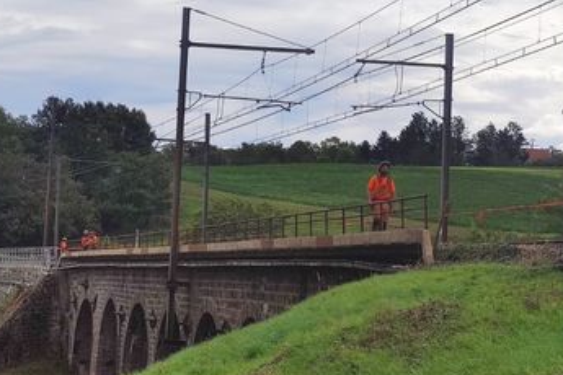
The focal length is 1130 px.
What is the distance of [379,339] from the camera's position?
1302cm

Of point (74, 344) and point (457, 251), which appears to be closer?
point (457, 251)

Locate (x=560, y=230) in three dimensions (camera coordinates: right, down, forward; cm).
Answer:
(1051, 164, 4326)

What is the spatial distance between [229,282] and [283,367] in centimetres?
1470

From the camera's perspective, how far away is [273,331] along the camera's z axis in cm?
1682

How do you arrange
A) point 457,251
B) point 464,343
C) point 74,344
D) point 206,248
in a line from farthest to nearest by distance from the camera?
point 74,344 → point 206,248 → point 457,251 → point 464,343

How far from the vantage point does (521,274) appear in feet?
51.7

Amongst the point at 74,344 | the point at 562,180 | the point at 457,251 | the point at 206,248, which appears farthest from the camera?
the point at 562,180

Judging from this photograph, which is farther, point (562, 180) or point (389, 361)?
point (562, 180)

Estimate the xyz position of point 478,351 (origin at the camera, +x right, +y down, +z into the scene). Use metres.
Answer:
(1.96, 1.63, 11.35)

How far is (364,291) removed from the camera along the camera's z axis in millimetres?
17677

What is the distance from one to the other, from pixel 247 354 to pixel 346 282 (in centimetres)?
615

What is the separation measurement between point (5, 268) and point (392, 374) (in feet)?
149

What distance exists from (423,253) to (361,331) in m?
6.53

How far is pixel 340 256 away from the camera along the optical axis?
74.3 feet

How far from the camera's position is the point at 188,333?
101ft

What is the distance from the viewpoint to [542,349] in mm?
10729

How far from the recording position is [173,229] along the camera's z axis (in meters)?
30.4

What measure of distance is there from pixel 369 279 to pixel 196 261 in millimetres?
12334

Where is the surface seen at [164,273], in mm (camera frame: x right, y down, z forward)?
(-3529, 2574, 33914)

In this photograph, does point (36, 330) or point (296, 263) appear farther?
point (36, 330)

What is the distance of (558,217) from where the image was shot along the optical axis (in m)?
44.4

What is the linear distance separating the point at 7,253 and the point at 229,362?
46.0 meters
